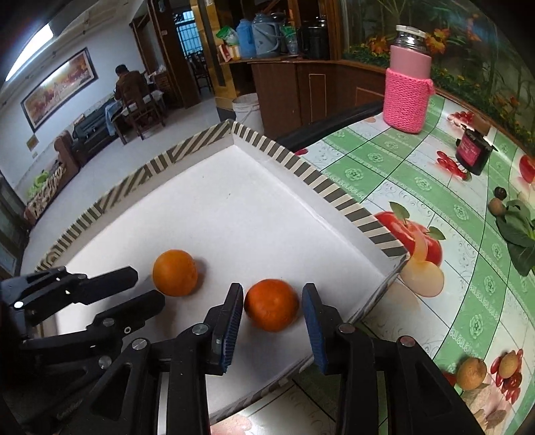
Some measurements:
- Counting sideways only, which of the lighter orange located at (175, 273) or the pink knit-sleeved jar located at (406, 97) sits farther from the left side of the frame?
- the pink knit-sleeved jar
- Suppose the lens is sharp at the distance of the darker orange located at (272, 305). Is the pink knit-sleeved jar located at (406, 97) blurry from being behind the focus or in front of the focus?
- behind the focus
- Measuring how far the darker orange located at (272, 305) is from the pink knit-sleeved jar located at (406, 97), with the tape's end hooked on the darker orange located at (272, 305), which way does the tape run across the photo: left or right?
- right
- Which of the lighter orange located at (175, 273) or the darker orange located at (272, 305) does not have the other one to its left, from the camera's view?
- the lighter orange
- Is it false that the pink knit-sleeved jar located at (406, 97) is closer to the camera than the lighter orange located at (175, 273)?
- yes
